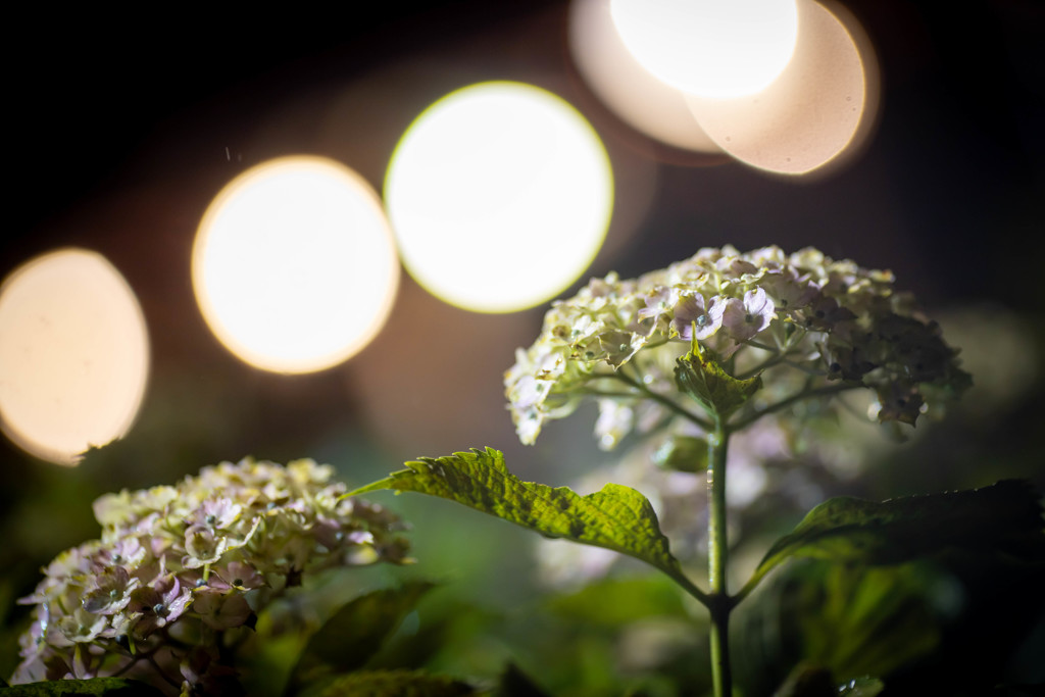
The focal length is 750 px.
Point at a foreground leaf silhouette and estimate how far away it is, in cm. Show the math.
Pixel: (543, 507)
Edge pixels: (346, 494), (703, 595)
Apparent span = √((703 - 346)² + (595 - 494)²) = 371 px
True span ≈ 12.0 cm
Distance = focal length · true span / apparent span = 750 · 12.0 / 371 = 24.3 cm
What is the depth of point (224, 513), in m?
0.256
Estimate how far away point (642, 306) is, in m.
0.268
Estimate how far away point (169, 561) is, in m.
0.251
